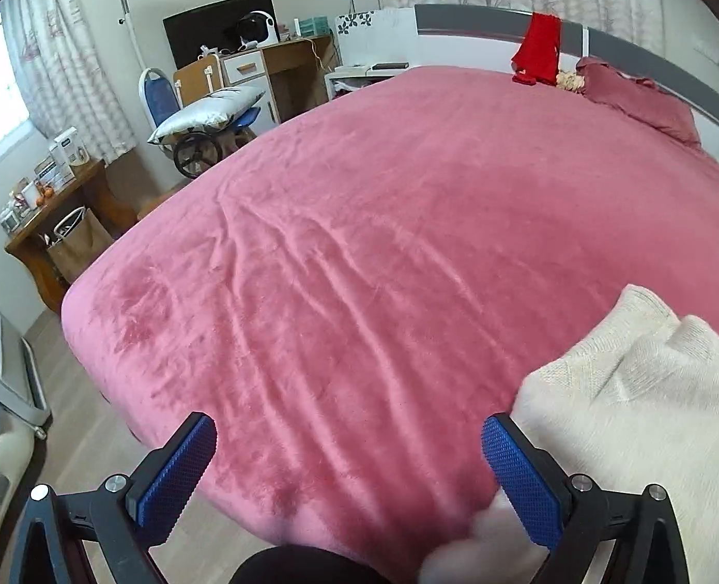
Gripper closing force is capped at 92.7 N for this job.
Which is further into the scene, the pink bed located at <401, 205> or point <412, 352>? Tell me briefly.
The pink bed located at <401, 205> is deeper.
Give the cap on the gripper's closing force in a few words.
92.7 N
So how far away from us is point <297, 459> in this picture? Answer in centimeters. Tell me briefly.
That's 20.0 centimeters.
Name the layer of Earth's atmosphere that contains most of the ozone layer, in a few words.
The stratosphere
What's the distance to point <279, 157> from the camera position? Answer in centimeters. Tell me briefly.
Its depth is about 54.0 centimeters.
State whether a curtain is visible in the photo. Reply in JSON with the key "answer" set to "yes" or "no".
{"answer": "yes"}
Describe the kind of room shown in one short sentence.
The photo shows a bedroom.
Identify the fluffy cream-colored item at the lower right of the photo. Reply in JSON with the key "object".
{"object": "sweater"}
What's the distance from my viewpoint to point <490, 231>? Answer in centimeters. Tell me briefly.
Its depth is about 31.9 centimeters.
